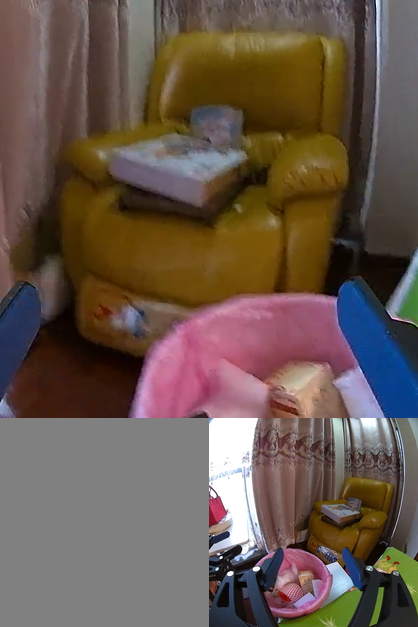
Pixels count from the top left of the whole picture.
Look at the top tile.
Tell me which of the tan packet at pixel (307, 396) and the spot at pixel (411, 365) sits nearer to the lens.
the spot at pixel (411, 365)
The spot at pixel (349, 236) and the spot at pixel (101, 82): which is further from the camera?
The farther one is the spot at pixel (349, 236).
the depth at the spot at pixel (301, 322)?
It's about 343mm away.
What distance is the spot at pixel (197, 396) from the camera at?
It's 333mm away.
